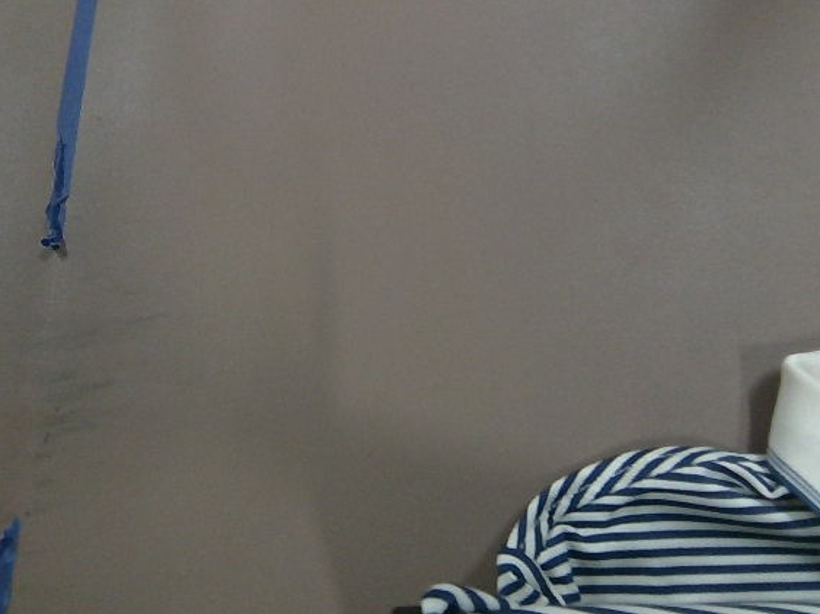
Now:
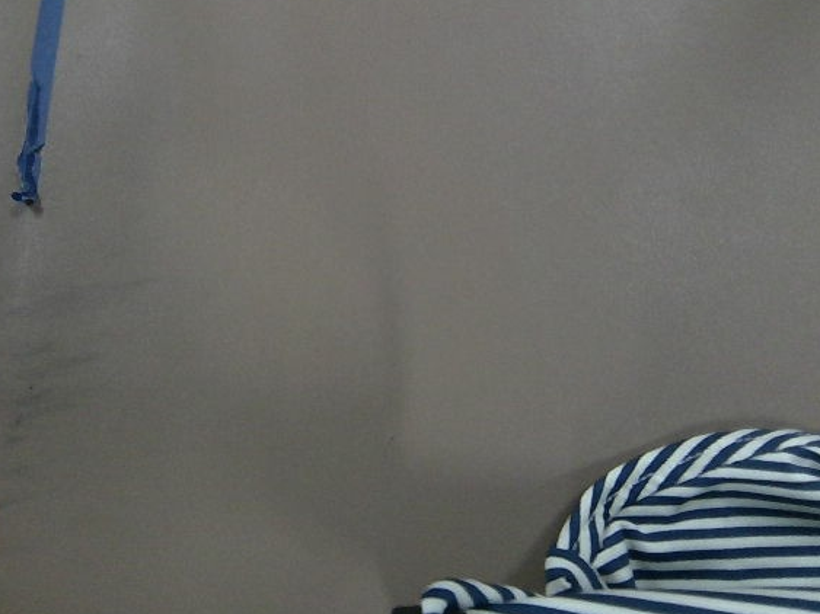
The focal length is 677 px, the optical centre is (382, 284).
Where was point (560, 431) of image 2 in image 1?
[512, 447]
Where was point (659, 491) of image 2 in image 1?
[595, 499]
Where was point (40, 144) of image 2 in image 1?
[64, 196]
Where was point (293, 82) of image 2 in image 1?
[286, 144]
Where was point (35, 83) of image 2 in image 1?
[61, 142]
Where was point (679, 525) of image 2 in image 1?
[612, 529]
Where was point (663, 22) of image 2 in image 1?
[605, 95]
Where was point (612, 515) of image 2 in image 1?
[555, 520]
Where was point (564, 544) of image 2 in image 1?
[512, 544]
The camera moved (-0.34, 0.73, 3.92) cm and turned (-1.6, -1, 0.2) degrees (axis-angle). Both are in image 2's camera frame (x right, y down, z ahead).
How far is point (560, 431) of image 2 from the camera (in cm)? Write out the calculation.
In image 1: (512, 447)
Lens distortion: small
Without the rotation = (512, 447) rotated by (1.6, 1, -0.2) degrees = (524, 427)
Disparity in x = 524 − 560 = -36 px
Pixels from centre = 524 − 382 = 142 px
Depth = (focal length × move right − pixels from centre × move ahead) ÷ disparity = (677 × (-0.34) − 142 × 3.92) ÷ (-36) = (-230.18 − 556.64) ÷ (-36) = -786.82 ÷ (-36) = 21.9 cm
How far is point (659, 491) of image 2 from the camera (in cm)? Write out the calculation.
In image 1: (595, 499)
Lens distortion: small
Without the rotation = (595, 499) rotated by (1.6, 1, -0.2) degrees = (607, 479)
Disparity in x = 607 − 659 = -52 px
Pixels from centre = 607 − 382 = 225 px
Depth = (focal length × move right − pixels from centre × move ahead) ÷ disparity = (677 × (-0.34) − 225 × 3.92) ÷ (-52) = (-230.18 − 882) ÷ (-52) = -1112.18 ÷ (-52) = 21.4 cm
